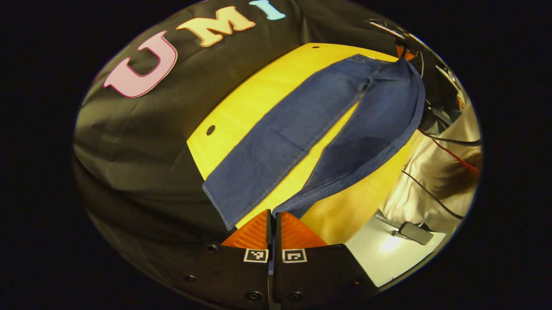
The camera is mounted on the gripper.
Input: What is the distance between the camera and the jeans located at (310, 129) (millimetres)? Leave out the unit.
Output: 306
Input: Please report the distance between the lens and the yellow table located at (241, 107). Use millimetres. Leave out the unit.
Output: 462
